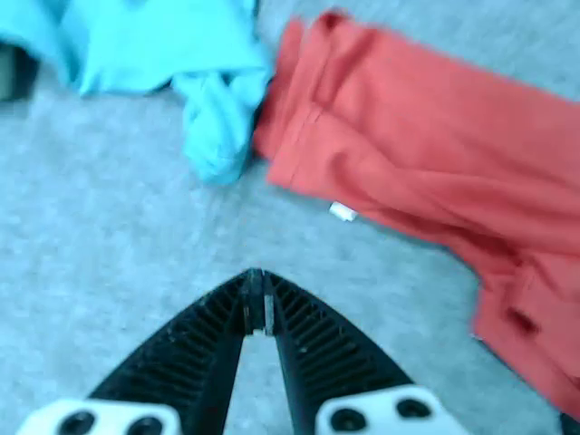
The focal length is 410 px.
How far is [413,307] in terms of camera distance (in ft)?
0.932

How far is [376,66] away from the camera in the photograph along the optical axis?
289mm

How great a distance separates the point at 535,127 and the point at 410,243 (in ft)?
0.390

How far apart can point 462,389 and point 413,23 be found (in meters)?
0.255

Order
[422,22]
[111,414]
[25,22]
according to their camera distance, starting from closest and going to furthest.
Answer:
[111,414] → [25,22] → [422,22]

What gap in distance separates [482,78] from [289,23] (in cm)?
14.0

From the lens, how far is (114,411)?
74 mm

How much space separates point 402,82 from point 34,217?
10.62 inches

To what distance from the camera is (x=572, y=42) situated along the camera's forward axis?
29.1 centimetres

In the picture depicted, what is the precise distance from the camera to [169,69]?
0.269 metres

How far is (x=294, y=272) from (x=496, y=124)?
0.174 meters

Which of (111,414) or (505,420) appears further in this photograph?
(505,420)

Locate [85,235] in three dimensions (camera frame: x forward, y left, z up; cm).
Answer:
(28.3, 13.2, -1.5)

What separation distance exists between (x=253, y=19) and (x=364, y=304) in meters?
0.209

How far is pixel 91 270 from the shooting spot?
0.929ft

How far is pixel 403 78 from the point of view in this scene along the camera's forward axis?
0.947 ft

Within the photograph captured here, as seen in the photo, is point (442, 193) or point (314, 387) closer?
point (314, 387)

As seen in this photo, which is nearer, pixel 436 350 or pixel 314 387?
pixel 314 387

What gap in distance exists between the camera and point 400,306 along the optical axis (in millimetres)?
284

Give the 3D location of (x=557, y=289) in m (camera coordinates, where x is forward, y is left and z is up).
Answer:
(0.269, -0.181, -0.050)

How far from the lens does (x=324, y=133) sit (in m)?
0.277

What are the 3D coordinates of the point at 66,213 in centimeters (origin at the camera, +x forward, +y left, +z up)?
(28.3, 14.5, 0.0)

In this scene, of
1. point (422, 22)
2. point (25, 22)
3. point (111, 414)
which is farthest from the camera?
point (422, 22)
